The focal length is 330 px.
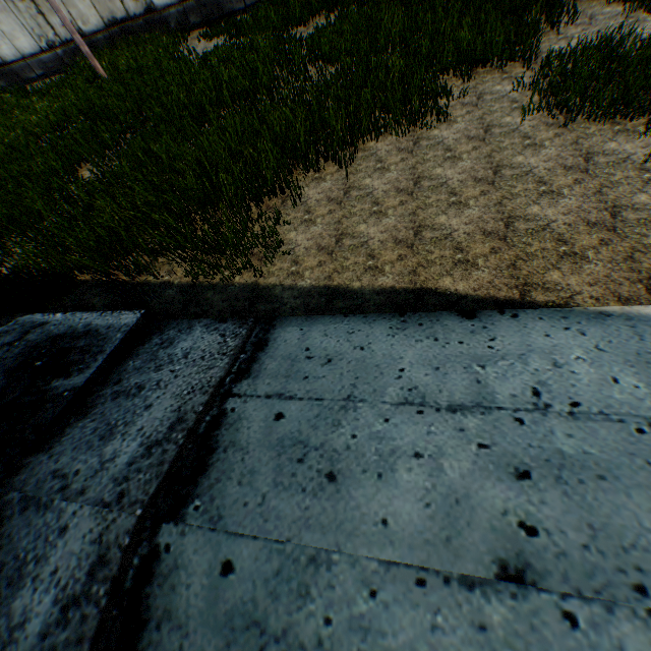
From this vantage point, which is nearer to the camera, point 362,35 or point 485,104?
point 485,104

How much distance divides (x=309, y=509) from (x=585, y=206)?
415 cm

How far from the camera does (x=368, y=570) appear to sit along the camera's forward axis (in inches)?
70.4

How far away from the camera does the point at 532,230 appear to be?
3.60 m

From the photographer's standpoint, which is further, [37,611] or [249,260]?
[249,260]

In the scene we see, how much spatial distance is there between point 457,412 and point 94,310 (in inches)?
187

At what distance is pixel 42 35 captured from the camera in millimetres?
13977

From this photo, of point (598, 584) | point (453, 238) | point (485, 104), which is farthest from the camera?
point (485, 104)

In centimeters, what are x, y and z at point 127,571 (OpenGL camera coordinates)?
(-127, -158, -209)

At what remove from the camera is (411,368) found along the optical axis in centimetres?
282

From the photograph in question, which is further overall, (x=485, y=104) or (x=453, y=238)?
(x=485, y=104)

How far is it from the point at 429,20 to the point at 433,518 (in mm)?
8551

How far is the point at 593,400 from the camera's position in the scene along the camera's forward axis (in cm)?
227

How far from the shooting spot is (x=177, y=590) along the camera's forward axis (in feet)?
6.45

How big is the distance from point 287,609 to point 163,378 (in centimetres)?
239

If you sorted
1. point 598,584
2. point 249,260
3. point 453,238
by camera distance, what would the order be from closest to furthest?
point 598,584 → point 453,238 → point 249,260

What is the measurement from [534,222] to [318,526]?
148 inches

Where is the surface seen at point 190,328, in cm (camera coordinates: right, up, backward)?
(-167, -3, -403)

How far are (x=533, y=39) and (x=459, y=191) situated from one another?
3.99 m

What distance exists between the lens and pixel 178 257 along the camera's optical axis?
15.4 feet

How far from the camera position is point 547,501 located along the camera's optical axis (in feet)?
6.08

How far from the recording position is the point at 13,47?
14.5 meters

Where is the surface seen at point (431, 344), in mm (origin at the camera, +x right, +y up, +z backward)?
(979, -173, -2998)
